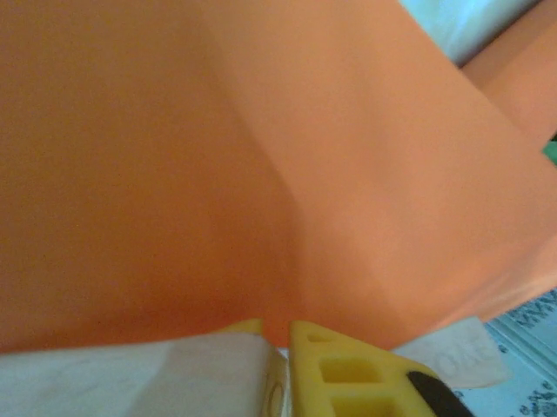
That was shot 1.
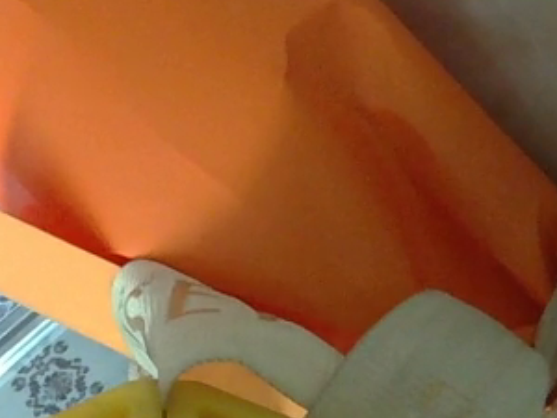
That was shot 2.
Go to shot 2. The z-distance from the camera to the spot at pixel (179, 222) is 4 inches.
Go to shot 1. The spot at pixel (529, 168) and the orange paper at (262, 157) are 4 inches apart.
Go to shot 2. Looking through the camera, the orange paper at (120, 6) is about 4 inches away.
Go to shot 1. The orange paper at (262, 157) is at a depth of 3 inches.
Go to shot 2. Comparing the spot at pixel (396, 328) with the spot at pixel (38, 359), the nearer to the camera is the spot at pixel (396, 328).
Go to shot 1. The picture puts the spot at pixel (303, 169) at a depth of 3 inches.
